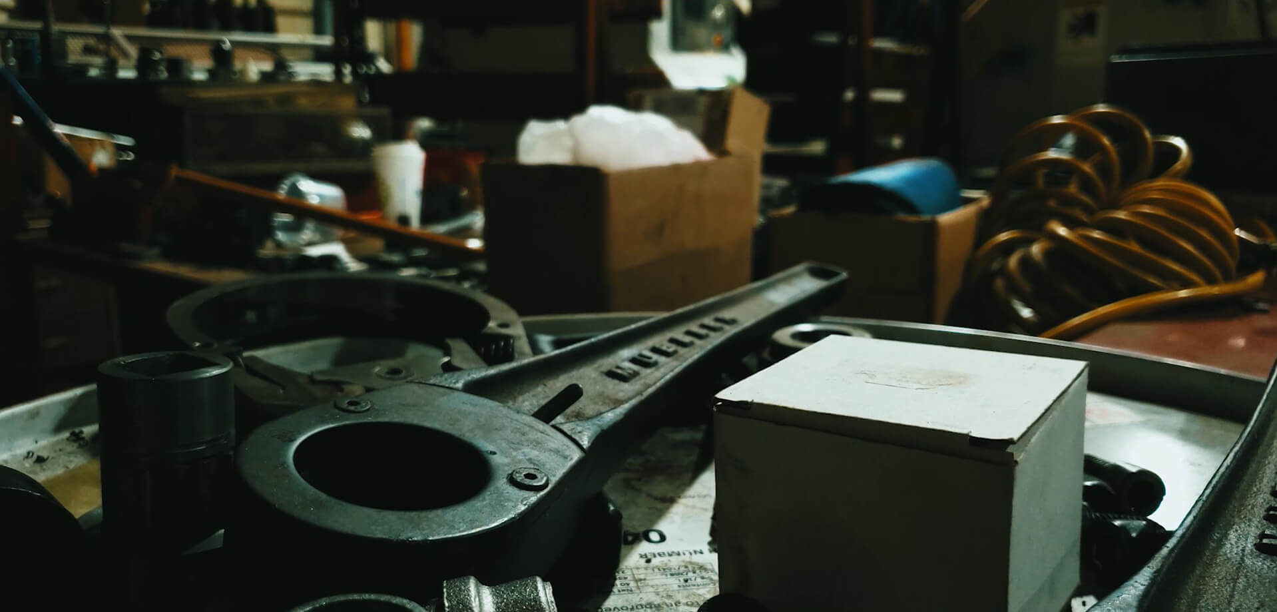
- How wide must the gripper open to fit around the plastic cup located at (400, 180) in centimetres?
- Roughly 8 centimeters.
- how far the coiled hose located at (1101, 230) from the plastic cup located at (400, 180)
Give it in centimetres.
- Roughly 106 centimeters.
- What is the distance between the camera and the plastic cup located at (400, 180) in centimetres?
- Roughly 189 centimeters.
- how wide would u say the coiled hose located at (1101, 230) is
Give it in centimetres.
- Roughly 33 centimeters.
- The cardboard box located at (628, 226) — how long is it in centimetres?
- Roughly 31 centimeters.
- distance from the long metal rod located at (323, 214) to the cardboard box located at (628, 226) in centimetres?
- Roughly 55 centimeters.
- What is the maximum extent of the plastic cup located at (400, 180) in centimetres?
- Roughly 14 centimeters.
